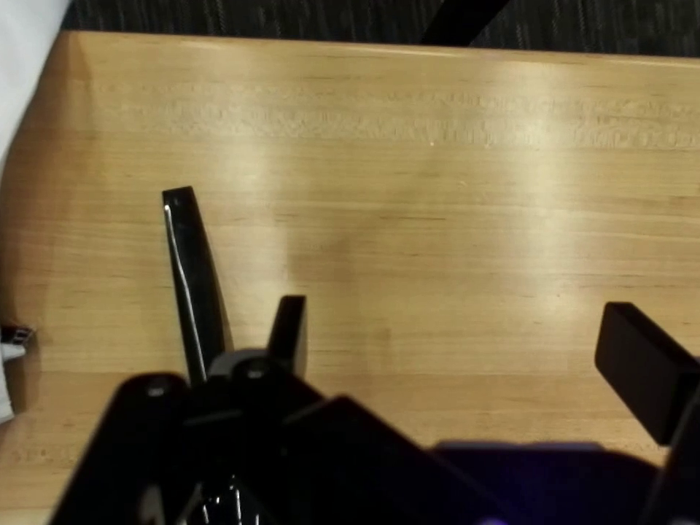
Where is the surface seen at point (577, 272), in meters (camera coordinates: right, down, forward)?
(0.130, 0.006, 0.305)

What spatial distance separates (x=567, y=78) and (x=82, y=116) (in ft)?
0.869

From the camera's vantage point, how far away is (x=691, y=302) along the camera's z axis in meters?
0.309

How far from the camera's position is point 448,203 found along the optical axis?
29.9 centimetres

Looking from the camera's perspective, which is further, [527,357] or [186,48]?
[527,357]

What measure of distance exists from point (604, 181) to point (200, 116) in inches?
8.96

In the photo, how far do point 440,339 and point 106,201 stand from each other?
0.200 meters

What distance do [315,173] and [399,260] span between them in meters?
0.068

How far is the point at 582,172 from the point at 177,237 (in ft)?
0.745

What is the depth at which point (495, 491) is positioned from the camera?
77 mm

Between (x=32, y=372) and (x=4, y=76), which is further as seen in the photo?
(x=32, y=372)

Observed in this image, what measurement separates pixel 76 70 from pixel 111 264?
0.343 feet

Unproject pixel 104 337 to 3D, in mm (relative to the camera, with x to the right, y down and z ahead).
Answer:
(-136, 42, 299)

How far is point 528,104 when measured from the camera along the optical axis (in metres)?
0.295

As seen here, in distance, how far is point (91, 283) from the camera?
296mm

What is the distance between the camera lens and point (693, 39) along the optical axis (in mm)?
1188

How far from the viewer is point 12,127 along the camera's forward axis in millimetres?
262

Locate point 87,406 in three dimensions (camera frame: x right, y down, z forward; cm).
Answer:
(-14.7, 8.1, 30.2)

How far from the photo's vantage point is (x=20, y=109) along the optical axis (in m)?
0.265

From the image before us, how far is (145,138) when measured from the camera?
291 millimetres
